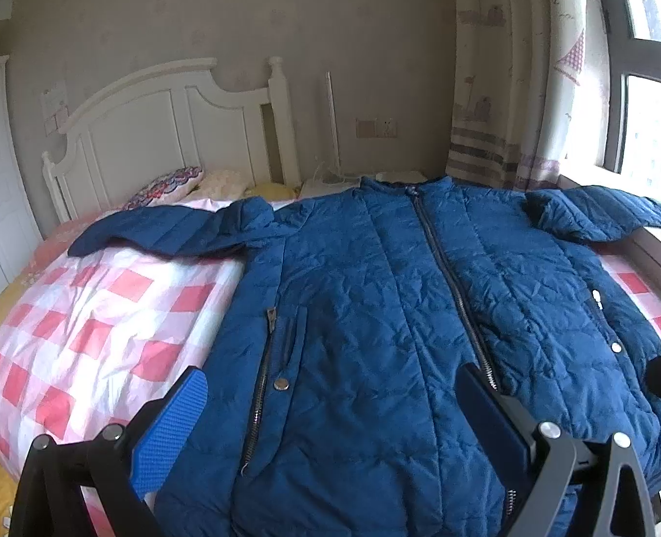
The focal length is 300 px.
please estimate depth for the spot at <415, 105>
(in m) 1.132 meters from the camera.
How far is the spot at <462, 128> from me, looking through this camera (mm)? The spot at <462, 128> sits about 924 millimeters away.
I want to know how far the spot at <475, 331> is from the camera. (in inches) The depth is 10.1 inches.
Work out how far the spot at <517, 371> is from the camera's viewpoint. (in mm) I'd estimate 199 millimeters.
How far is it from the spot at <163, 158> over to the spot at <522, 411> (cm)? Roughly 152.7 centimeters.
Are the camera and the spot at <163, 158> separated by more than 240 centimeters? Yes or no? No
